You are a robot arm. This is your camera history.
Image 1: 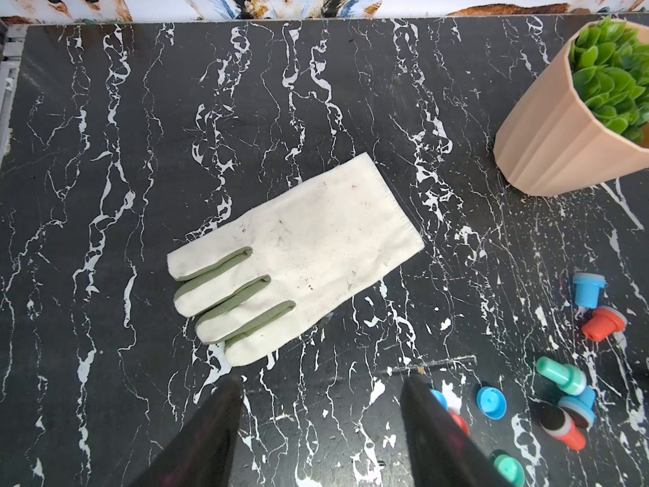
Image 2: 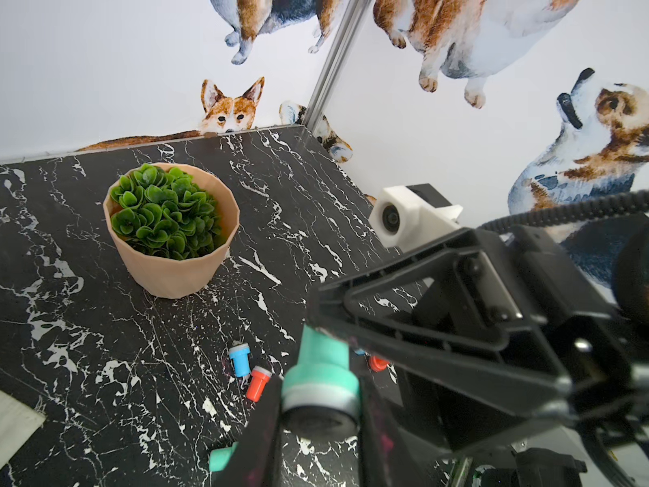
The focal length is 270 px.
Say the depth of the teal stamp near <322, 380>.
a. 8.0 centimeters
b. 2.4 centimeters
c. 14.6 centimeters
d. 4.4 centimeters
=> a
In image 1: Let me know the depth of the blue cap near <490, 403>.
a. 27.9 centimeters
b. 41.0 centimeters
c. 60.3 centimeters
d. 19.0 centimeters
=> a
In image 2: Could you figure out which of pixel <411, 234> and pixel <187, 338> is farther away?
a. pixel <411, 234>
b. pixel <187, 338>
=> b
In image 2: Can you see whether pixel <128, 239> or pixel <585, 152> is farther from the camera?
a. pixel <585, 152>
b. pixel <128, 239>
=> a
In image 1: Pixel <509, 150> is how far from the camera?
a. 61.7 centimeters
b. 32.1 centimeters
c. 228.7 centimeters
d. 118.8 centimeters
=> b
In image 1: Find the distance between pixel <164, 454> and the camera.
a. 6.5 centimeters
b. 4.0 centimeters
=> a
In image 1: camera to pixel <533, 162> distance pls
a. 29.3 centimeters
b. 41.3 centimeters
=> a
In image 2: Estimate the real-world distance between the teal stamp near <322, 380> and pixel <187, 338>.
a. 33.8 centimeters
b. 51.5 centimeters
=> a
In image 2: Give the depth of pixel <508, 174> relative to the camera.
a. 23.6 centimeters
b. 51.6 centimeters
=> b
